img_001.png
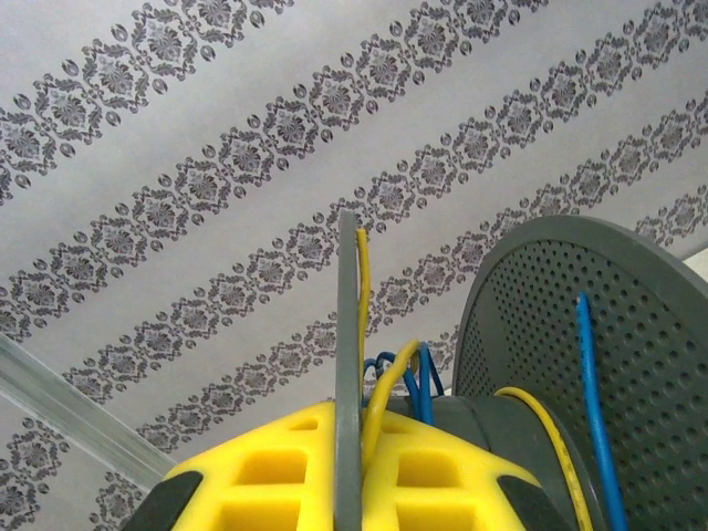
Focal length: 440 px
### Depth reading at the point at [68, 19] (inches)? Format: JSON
{"result_in": 15.8}

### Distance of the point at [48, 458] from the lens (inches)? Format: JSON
{"result_in": 21.0}

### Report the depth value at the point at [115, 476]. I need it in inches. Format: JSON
{"result_in": 23.9}

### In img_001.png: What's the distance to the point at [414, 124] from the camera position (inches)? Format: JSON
{"result_in": 19.8}

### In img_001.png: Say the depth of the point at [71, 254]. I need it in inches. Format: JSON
{"result_in": 19.8}

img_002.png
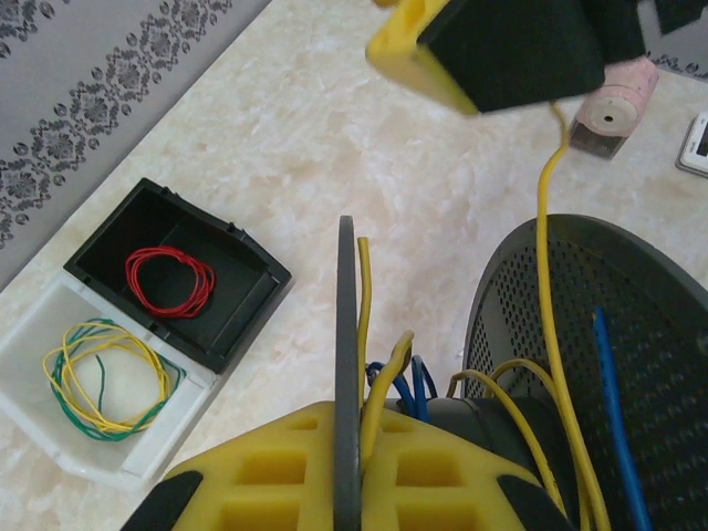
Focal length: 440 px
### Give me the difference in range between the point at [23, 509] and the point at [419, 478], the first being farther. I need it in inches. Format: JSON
{"result_in": 13.2}

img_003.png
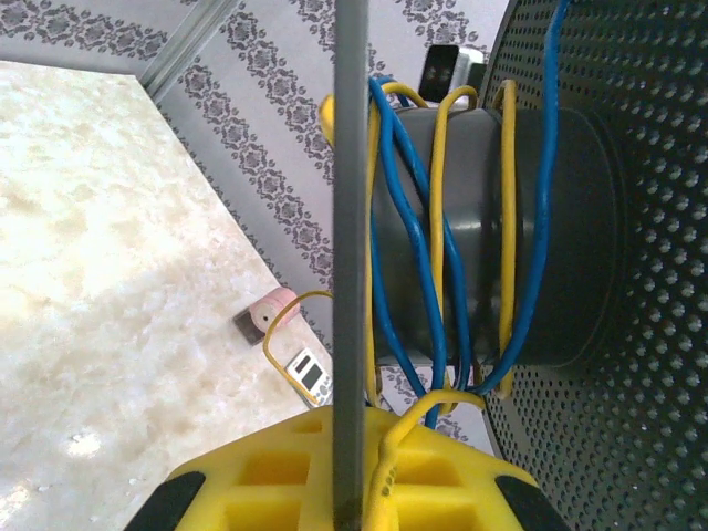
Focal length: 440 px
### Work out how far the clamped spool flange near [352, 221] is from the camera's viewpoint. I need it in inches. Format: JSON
{"result_in": 1.8}

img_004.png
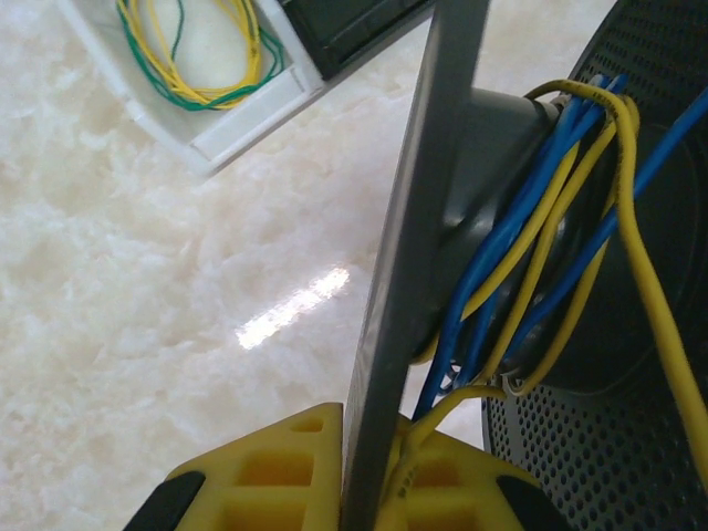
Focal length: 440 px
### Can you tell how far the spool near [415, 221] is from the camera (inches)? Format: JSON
{"result_in": 1.8}

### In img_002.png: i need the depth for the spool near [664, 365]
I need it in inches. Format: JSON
{"result_in": 3.7}

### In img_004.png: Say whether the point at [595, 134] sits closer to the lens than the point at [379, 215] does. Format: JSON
{"result": true}

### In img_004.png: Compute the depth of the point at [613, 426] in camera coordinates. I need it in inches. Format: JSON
{"result_in": 4.3}

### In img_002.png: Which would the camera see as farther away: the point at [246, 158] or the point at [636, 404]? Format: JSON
{"result": "point at [246, 158]"}

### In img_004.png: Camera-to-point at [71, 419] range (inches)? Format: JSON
{"result_in": 15.9}

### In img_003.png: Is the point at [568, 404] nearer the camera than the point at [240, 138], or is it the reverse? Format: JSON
{"result": "point at [568, 404]"}

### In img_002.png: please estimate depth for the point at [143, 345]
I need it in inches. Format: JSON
{"result_in": 17.0}

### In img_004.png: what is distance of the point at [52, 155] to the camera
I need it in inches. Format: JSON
{"result_in": 14.9}

